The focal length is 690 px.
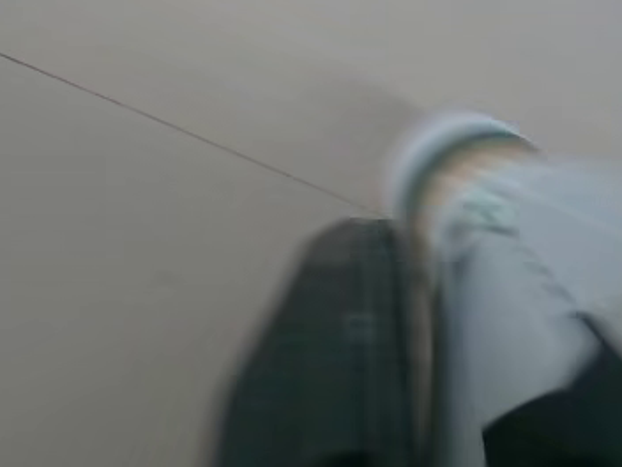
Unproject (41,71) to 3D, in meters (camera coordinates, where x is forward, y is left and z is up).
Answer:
(0.133, 0.051, 0.031)

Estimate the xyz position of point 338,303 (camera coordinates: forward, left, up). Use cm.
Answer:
(7.2, -0.3, -0.7)

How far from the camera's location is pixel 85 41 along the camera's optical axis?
5.49 inches

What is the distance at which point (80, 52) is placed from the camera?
0.137 m

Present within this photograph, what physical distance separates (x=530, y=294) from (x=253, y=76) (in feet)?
0.280

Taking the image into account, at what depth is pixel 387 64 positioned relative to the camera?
14.9 cm

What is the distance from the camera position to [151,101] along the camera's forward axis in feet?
0.439

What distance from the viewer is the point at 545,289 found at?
0.077 metres

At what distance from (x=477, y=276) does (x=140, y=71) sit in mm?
88

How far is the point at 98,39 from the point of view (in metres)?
0.140

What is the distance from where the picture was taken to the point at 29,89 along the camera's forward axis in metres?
0.130

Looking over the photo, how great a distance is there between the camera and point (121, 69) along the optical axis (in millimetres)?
137

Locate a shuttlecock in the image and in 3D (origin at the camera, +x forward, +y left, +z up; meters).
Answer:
(458, 151), at (0.123, -0.026, 0.015)
